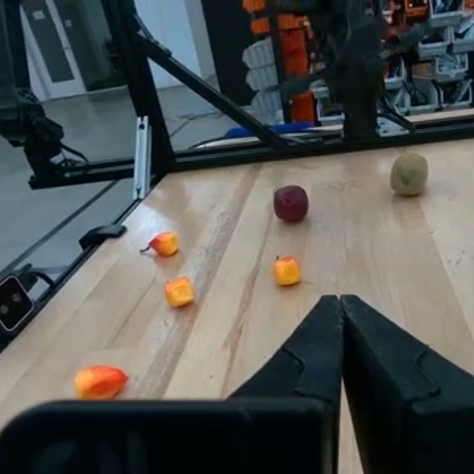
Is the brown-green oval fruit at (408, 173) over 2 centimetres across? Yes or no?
yes
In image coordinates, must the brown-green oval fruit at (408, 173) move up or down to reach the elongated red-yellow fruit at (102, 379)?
down
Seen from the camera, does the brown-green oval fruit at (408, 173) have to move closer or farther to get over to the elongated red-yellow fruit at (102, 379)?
closer
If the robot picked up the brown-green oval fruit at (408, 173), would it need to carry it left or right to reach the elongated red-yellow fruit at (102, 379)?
left
